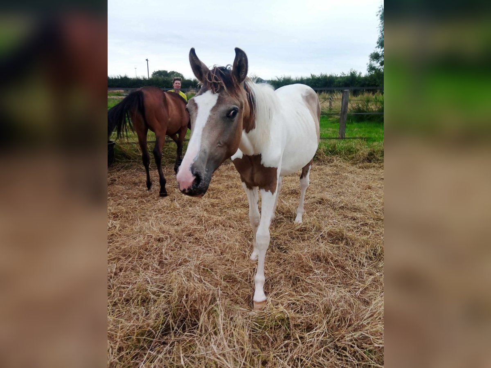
From the camera's point of view, which is nearer: the white and brown horse at [249, 142] or the brown horse at [154, 120]?
(A) the white and brown horse
(B) the brown horse
Answer: (A)
Checking: how far is the white and brown horse at [249, 142] from the brown horse at [154, 120]?
(A) 7.75 m
(B) 1.19 m
(C) 4.15 m
(D) 2.22 m
Answer: (D)
